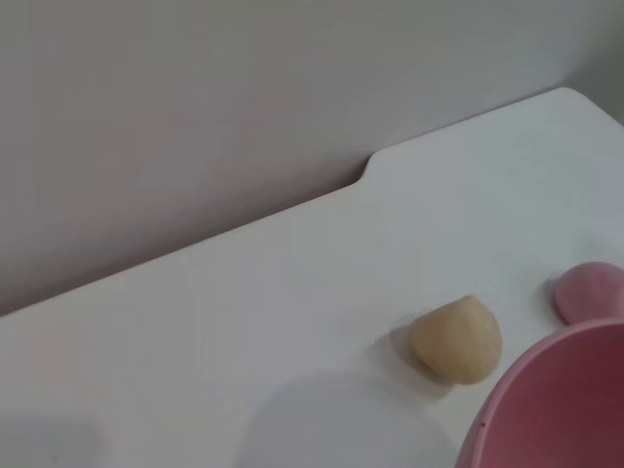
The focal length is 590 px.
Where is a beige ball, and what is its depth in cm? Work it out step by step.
Location: (456, 339)
Opposite edges: (423, 364), (498, 322)
Span in pixels = √((498 - 423)² + (364 - 322)²) = 86 px
True span ≈ 5.5 cm
Distance = focal length · true span / span in pixels = 590 · 5.5 / 86 = 37.7 cm
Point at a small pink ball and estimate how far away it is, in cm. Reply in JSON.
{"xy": [589, 290], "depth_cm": 45.6}
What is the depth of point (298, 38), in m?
0.359
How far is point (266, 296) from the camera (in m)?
0.399
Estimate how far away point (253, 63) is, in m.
0.348
